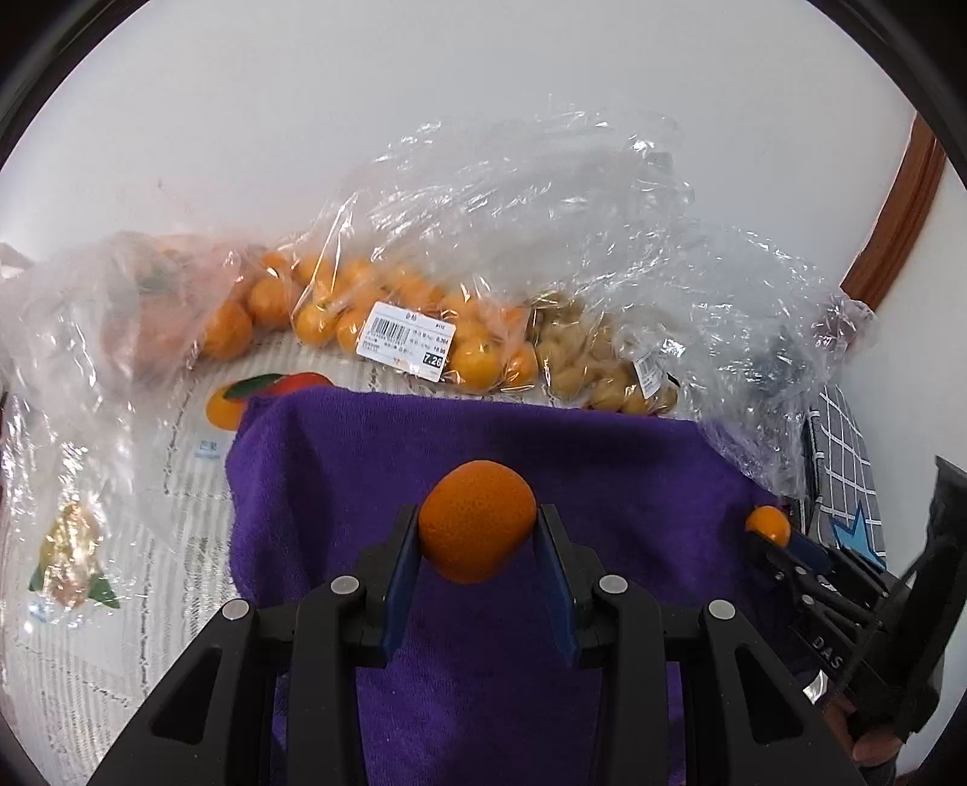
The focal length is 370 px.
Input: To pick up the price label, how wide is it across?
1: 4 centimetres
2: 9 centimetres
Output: 1
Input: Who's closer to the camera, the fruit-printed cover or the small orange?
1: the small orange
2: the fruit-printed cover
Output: 1
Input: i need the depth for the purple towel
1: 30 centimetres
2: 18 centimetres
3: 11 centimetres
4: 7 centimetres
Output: 2
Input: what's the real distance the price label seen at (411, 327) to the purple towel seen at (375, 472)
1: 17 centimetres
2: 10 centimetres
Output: 2
